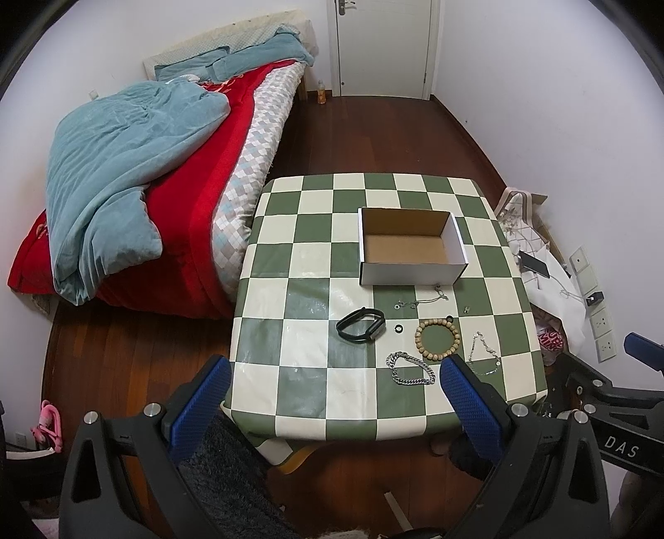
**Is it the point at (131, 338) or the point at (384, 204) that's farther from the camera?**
The point at (131, 338)

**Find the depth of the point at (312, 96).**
1.927 meters

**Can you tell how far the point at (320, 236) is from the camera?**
0.508 meters

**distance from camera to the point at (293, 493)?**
0.590 meters

